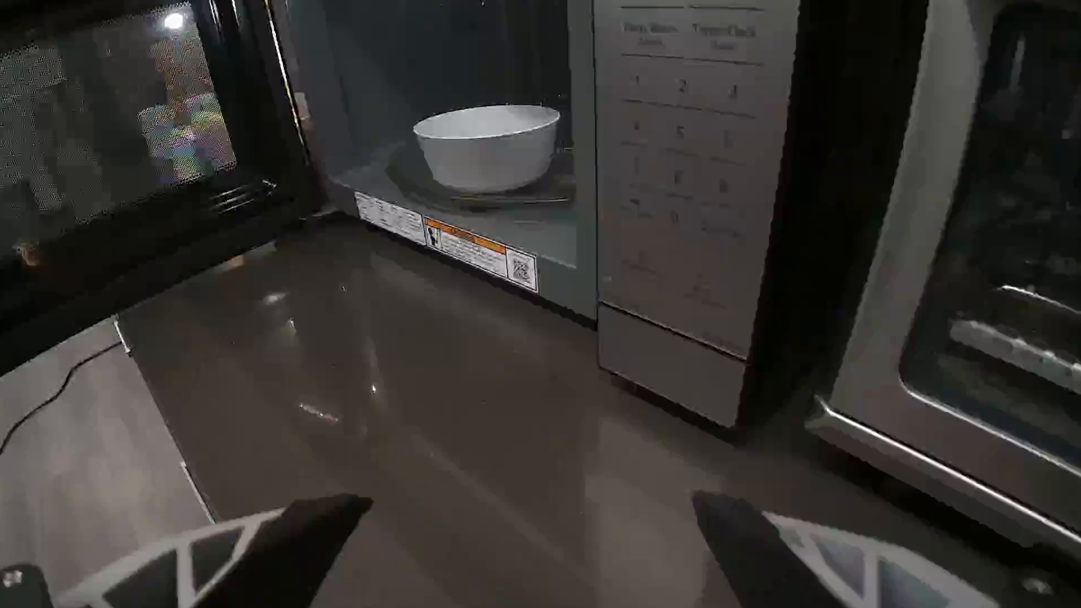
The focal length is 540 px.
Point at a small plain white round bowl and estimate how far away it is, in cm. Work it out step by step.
Location: (484, 149)
Endpoints: (424, 155), (554, 142)
Apparent size = √((554 − 424)² + (155 − 142)²) = 131 px
True size ≈ 10.1 cm
Depth = focal length × true size / apparent size = 540 × 10.1 / 131 = 41.6 cm
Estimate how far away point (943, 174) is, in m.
0.15
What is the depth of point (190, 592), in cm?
7.0
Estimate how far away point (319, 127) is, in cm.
52.9
